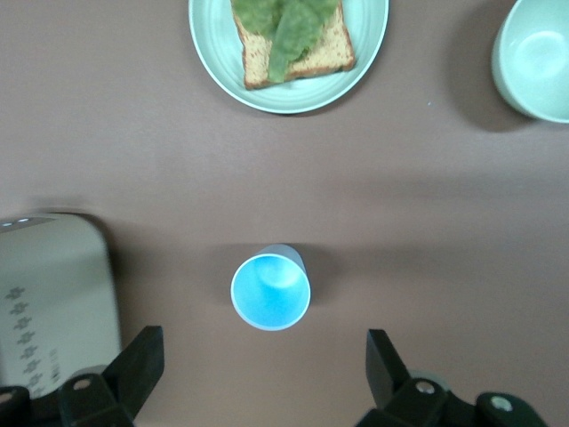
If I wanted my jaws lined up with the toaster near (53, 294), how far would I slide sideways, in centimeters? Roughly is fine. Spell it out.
Left by twenty-one centimetres.
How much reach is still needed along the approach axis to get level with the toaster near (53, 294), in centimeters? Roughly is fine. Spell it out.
Fifteen centimetres.
